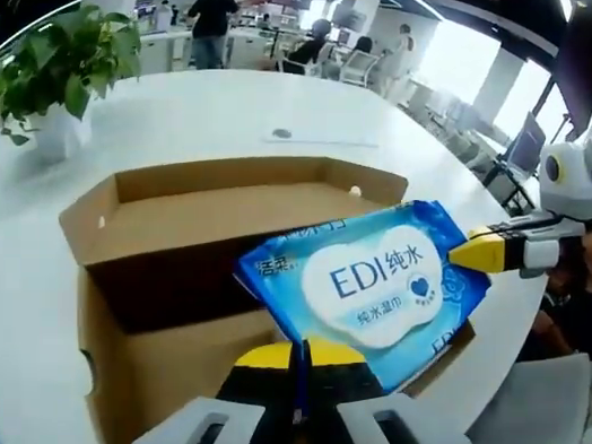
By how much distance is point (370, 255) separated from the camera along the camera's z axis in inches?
5.88

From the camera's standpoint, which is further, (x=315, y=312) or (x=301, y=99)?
(x=301, y=99)

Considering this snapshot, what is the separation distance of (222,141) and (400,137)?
1.776ft

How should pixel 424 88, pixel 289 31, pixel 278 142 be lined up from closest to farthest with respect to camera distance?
pixel 278 142
pixel 289 31
pixel 424 88

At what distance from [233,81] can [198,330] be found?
0.756 metres

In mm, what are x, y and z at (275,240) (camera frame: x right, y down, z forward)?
(-12, 10, 138)

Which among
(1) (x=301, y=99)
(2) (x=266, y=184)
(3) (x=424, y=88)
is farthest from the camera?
(3) (x=424, y=88)

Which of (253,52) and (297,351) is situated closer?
(297,351)

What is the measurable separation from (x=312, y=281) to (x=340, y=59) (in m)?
3.388

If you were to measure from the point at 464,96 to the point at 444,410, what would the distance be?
5.254m

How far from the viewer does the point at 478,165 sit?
5.849ft

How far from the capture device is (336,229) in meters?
0.153

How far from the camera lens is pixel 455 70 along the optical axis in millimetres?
3286

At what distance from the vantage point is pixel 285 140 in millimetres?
458

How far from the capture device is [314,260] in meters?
0.136

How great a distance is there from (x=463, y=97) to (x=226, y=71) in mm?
4837

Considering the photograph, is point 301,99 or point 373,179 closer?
point 373,179

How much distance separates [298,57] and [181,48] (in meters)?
1.627

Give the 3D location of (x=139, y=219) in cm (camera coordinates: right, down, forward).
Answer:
(-15.0, -0.4, 19.4)

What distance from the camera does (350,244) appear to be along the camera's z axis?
15.1 cm

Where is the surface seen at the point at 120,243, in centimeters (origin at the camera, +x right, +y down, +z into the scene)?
(-13.5, 1.5, 14.7)

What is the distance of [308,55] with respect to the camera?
2054mm

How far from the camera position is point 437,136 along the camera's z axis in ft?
11.741
